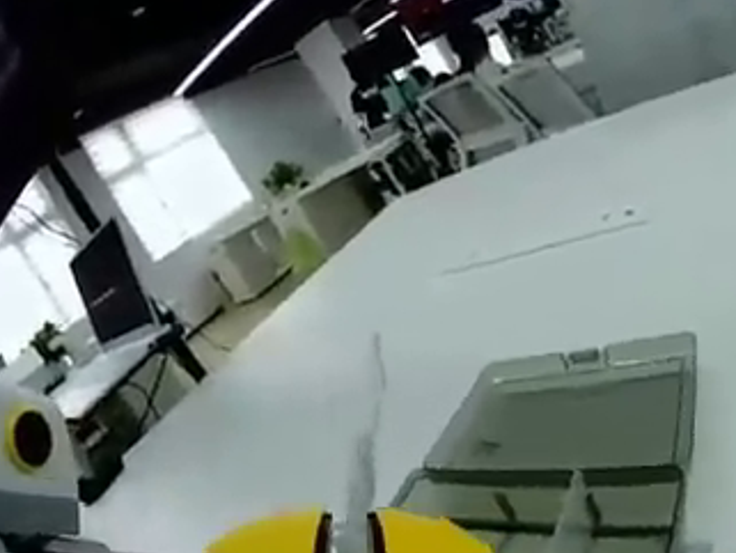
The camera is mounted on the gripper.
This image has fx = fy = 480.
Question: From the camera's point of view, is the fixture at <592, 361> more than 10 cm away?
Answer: Yes

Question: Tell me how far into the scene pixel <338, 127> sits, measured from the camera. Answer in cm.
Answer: 619.3

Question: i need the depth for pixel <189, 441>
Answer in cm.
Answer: 62.7

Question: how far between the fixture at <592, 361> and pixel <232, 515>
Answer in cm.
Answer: 34.9

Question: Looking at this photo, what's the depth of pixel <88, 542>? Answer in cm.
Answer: 16.3

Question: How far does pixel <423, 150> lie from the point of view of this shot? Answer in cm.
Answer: 454.6

